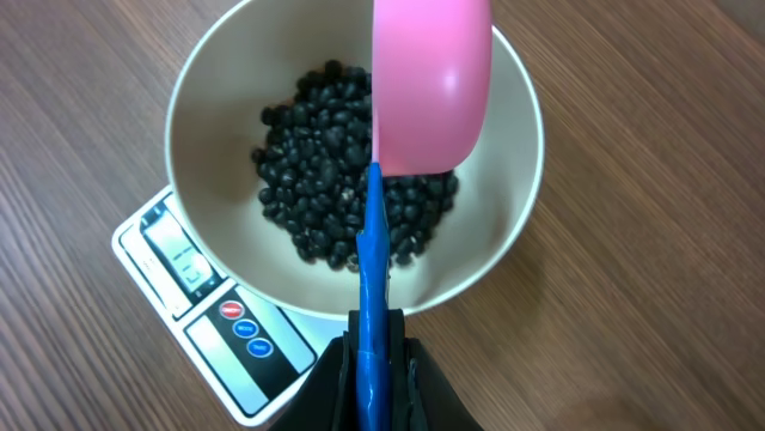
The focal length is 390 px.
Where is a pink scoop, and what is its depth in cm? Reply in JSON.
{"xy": [432, 34], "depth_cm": 10.9}
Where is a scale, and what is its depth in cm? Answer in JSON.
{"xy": [254, 345], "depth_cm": 23.0}
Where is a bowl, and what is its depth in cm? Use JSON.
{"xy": [275, 37], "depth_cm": 20.5}
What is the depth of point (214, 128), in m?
0.20
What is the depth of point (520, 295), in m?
0.26
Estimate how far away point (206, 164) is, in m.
0.19
